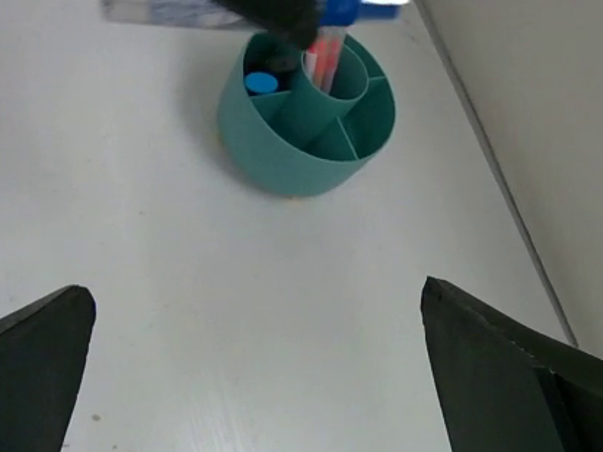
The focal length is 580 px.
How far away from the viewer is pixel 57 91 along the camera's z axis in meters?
0.491

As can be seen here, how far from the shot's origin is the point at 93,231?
0.459m

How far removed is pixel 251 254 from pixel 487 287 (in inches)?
10.42

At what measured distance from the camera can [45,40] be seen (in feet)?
1.656

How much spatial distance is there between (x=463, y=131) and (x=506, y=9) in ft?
0.484

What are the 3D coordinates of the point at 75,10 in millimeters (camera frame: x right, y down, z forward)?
(-214, -203, 529)

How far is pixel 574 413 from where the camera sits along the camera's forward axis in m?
0.076

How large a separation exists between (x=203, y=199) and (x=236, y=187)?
3.6 centimetres

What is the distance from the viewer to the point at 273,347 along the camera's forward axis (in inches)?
19.19

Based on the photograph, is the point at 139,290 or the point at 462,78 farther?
the point at 462,78

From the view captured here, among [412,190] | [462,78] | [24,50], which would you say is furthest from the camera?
[462,78]

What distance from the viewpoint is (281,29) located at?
22.7 cm

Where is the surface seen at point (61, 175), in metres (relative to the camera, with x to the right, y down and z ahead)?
(-0.198, -0.041, 0.465)

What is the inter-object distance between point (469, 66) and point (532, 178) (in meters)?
0.165

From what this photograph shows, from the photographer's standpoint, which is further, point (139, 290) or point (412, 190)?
point (412, 190)

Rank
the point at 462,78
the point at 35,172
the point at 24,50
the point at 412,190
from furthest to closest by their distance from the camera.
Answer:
the point at 462,78 → the point at 412,190 → the point at 24,50 → the point at 35,172

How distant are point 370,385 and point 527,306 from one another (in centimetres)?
22.4

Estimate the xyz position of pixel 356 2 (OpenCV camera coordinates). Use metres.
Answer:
(0.023, -0.096, 0.248)

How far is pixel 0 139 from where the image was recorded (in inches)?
17.87

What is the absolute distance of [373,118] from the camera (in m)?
0.526

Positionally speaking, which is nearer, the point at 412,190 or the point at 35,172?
the point at 35,172

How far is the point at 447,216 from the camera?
0.631 meters

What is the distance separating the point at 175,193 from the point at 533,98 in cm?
42.2
